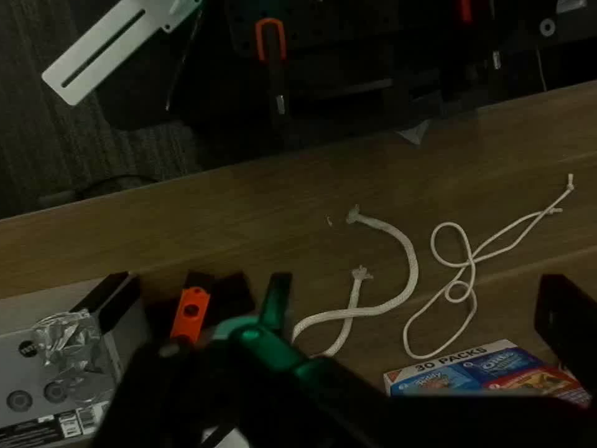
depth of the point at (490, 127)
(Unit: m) about 0.74 metres
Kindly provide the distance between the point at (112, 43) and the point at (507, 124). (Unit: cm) about 60 centimetres
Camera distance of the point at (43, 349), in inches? about 20 inches
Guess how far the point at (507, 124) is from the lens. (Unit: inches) about 29 inches
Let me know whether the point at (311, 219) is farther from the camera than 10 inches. yes
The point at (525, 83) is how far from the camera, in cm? about 138 centimetres
